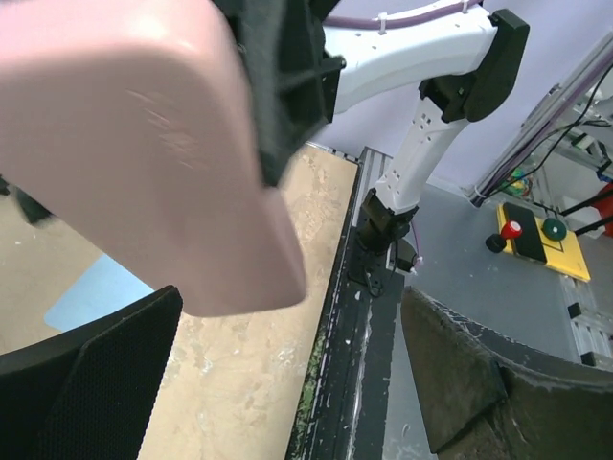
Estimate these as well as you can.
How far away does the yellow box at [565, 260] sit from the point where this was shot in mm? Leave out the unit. 872
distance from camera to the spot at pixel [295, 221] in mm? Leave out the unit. 734
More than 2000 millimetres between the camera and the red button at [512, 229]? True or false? False.
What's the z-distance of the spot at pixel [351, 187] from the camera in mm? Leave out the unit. 843
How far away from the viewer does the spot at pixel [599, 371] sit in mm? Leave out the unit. 71
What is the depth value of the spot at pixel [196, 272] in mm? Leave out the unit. 161
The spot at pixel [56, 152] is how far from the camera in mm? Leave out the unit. 95
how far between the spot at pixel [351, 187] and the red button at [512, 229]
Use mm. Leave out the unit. 362
